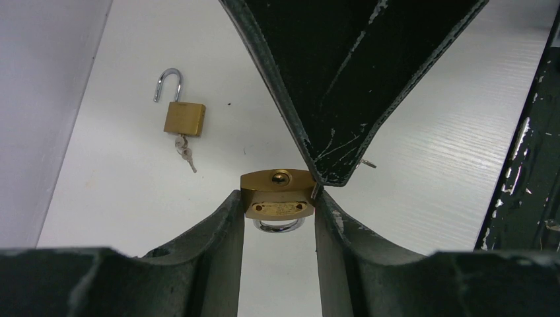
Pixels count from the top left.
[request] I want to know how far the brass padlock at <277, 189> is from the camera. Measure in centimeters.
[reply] 13.0 centimeters
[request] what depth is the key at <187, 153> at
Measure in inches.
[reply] 17.9 inches
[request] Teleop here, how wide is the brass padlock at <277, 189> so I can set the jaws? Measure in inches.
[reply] 1.3 inches
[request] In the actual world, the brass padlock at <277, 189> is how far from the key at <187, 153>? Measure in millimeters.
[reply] 359 millimeters
